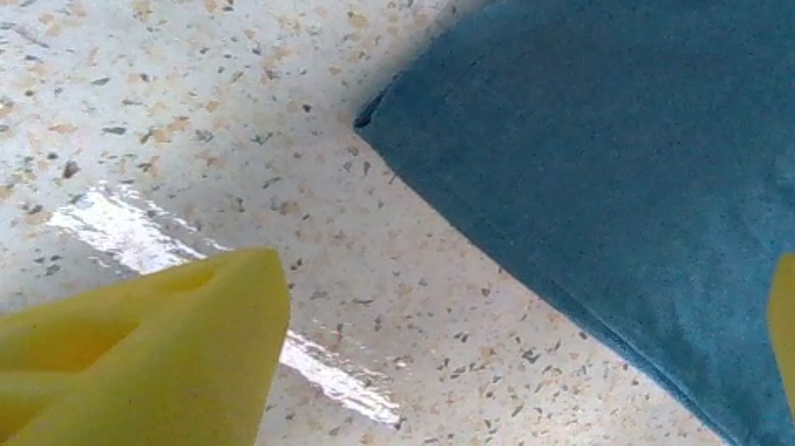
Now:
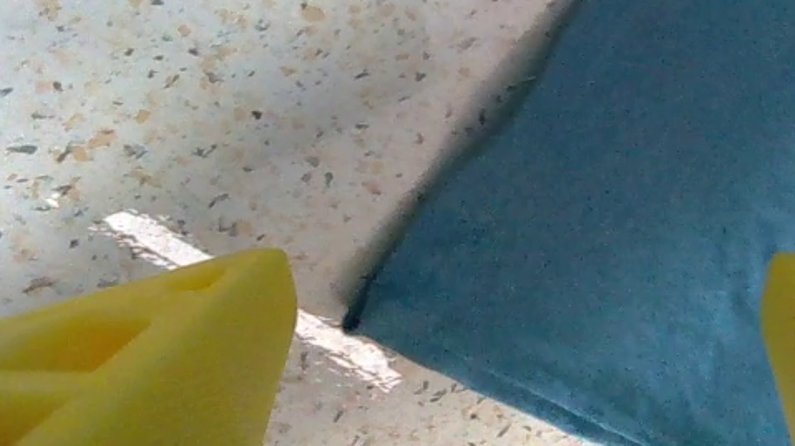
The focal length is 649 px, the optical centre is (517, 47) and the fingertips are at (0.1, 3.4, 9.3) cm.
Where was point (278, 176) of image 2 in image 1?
[322, 163]
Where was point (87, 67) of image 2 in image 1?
[169, 62]
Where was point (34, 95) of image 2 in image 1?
[125, 84]
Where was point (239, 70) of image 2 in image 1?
[293, 69]
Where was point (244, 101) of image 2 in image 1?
[297, 96]
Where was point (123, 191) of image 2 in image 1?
[193, 170]
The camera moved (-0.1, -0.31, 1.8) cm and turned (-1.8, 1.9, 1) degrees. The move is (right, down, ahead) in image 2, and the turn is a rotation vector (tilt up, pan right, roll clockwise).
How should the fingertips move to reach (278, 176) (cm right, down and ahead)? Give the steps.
Match in image 1: (322, 163)
Lens distortion: small
Without the rotation = (322, 163) rotated by (1.8, -1.9, -1) degrees = (301, 147)
Disparity in y = 147 − 176 = -29 px
Pixels from centre = 147 − 47 = 100 px
Depth = (focal length × move down − pixels from centre × move ahead) ÷ disparity = (649 × (-0.31) − 100 × 1.8) ÷ (-29) = (-201.19 − 180) ÷ (-29) = -381.19 ÷ (-29) = 13.1 cm
Right of the camera = (x − centre x) × depth ÷ focal length = (278 − 517) × 13.1 ÷ 649 = -4.8 cm
Down from the camera = (y − centre y) × depth ÷ focal length = (176 − 47) × 13.1 ÷ 649 = 2.6 cm
From the fingertips = (right, down, depth) − fingertips = (-4.8, 2.6, 13.1) − (0.1, 3.4, 9.3) = (-4.9, -0.8, 3.8) cm
If I closed now, would that point be between the fingertips? no
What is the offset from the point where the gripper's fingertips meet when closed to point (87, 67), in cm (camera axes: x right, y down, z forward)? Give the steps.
Match in image 1: (169, 62)
Lens distortion: small
Without the rotation = (169, 62) rotated by (1.8, -1.9, -1) degrees = (141, 48)
Disparity in x = 141 − 87 = 54 px
Pixels from centre = 141 − 517 = -376 px
Depth = (focal length × move right − pixels from centre × move ahead) ÷ disparity = (649 × (-0.1) − (-376) × 1.8) ÷ 54 = (-64.9 − (-676.8)) ÷ 54 = 611.9 ÷ 54 = 11.3 cm
Right of the camera = (x − centre x) × depth ÷ focal length = (87 − 517) × 11.3 ÷ 649 = -7.5 cm
Down from the camera = (y − centre y) × depth ÷ focal length = (67 − 47) × 11.3 ÷ 649 = 0.3 cm
From the fingertips = (right, down, depth) − fingertips = (-7.5, 0.3, 11.3) − (0.1, 3.4, 9.3) = (-7.6, -3.1, 2.0) cm
If I closed now, would that point be between the fingertips? no
